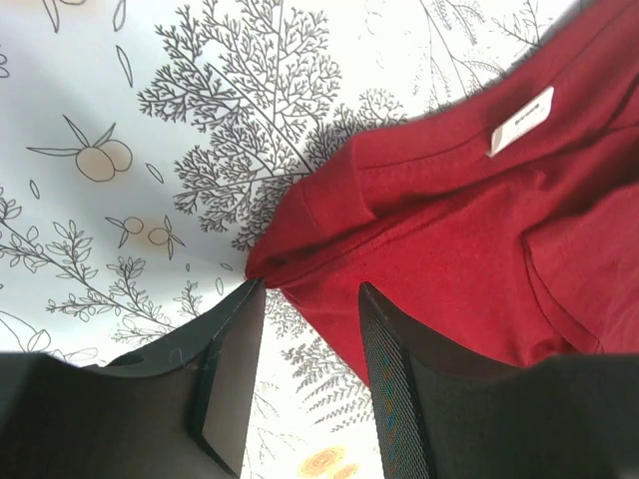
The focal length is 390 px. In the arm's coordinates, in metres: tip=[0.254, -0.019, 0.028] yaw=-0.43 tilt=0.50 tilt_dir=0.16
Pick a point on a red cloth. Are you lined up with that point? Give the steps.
Red cloth: at (509, 249)
Where the gripper would land: (302, 281)
Offset right in the image ≈ 0.111 m
Offset up in the image ≈ -0.015 m (as if seen from straight overhead; perspective puts the point's pixel above the landing spot)
Image right, in the arm's axes = (cos(yaw), sin(yaw)) = (cos(-0.43), sin(-0.43)) = (0.909, -0.417)
Image up, in the arm's axes = (-sin(yaw), cos(yaw)) = (0.417, 0.909)
Move = offset right · image right + offset up · image up = 0.111 · (0.909, -0.417) + (-0.015) · (0.417, 0.909) = (0.095, -0.060) m
Target = tip + move = (0.254, -0.019) + (0.095, -0.060) = (0.349, -0.079) m
Length of the move = √(0.095² + (-0.060)²) = 0.112 m
Lined up (within 0.02 m)? 0.112 ≥ 0.02, so no
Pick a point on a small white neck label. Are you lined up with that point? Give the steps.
Small white neck label: at (535, 112)
Where the gripper would land: (302, 281)
Offset right in the image ≈ 0.094 m
Offset up in the image ≈ 0.057 m
Image right, in the arm's axes = (cos(yaw), sin(yaw)) = (cos(-0.43), sin(-0.43)) = (0.909, -0.417)
Image up, in the arm's axes = (-sin(yaw), cos(yaw)) = (0.417, 0.909)
Move = offset right · image right + offset up · image up = 0.094 · (0.909, -0.417) + 0.057 · (0.417, 0.909) = (0.109, 0.013) m
Target = tip + move = (0.254, -0.019) + (0.109, 0.013) = (0.363, -0.006) m
Length of the move = √(0.109² + 0.013²) = 0.110 m
Lined up (within 0.02 m)? 0.110 ≥ 0.02, so no
